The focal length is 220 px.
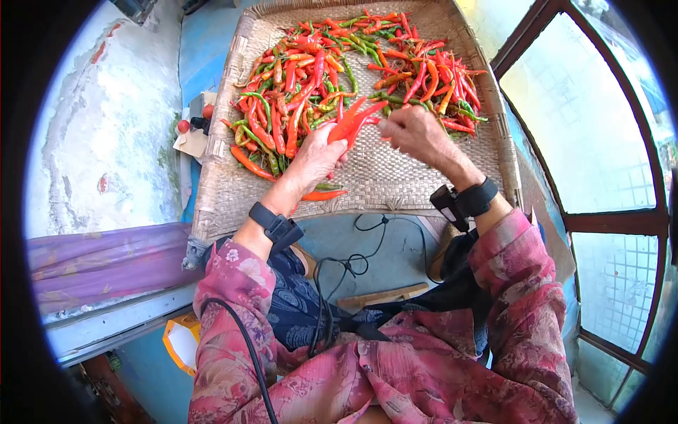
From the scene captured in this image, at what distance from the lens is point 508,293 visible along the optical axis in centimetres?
20.8

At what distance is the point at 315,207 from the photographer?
0.380m

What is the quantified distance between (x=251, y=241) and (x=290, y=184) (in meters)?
0.089

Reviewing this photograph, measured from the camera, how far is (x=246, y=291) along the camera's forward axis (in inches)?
9.76

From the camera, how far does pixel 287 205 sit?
0.899ft

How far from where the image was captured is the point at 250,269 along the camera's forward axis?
0.820ft

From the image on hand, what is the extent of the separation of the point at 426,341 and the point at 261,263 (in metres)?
0.285

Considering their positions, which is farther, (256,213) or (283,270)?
(283,270)

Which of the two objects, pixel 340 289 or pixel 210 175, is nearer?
pixel 210 175

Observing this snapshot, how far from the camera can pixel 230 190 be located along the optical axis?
0.371m

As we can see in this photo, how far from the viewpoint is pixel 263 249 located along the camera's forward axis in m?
0.268

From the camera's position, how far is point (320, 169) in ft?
0.905

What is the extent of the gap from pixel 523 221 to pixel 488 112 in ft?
0.917

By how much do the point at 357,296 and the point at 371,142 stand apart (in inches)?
20.49

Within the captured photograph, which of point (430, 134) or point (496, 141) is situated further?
point (496, 141)

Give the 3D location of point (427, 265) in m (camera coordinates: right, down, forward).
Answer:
(0.240, 0.163, 0.698)

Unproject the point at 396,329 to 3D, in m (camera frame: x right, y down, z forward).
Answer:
(0.067, 0.189, 0.327)

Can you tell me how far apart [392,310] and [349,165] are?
0.953 ft

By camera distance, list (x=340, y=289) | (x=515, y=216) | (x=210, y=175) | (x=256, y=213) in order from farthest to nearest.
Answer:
1. (x=340, y=289)
2. (x=210, y=175)
3. (x=256, y=213)
4. (x=515, y=216)

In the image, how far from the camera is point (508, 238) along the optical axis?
0.213 m

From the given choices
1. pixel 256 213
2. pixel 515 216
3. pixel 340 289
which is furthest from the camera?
pixel 340 289

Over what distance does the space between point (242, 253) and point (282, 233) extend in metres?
0.063

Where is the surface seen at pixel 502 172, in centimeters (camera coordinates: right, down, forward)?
(30.0, -9.2, 36.6)
